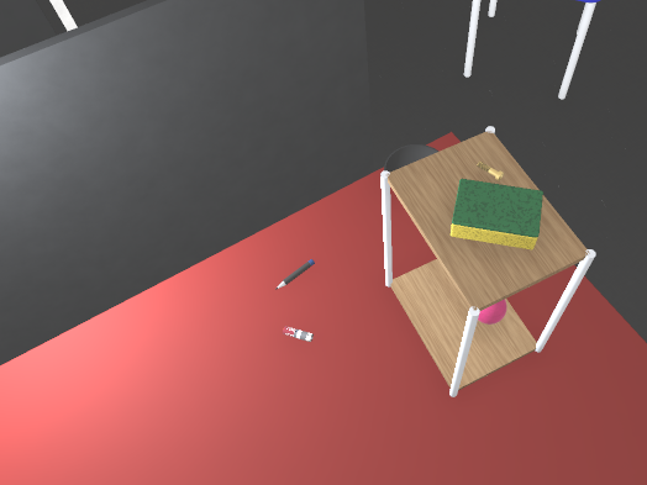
| the point at 421,151 to the sponge @ 496,214 straight line (meters) | 0.50 |
| real distance the point at 634,61 to the point at 593,279 (meters) | 1.05 |
| viewer distance to the point at 252,214 (meters) | 1.69 |
| depth of the sponge @ 496,214 (meters) | 0.69 |
| camera-to-point at 172,142 distance (meters) | 1.36 |
| the point at 634,61 z-depth (meters) | 2.31 |
| nearest pick (the point at 593,279, the point at 275,458) | point at 275,458 |
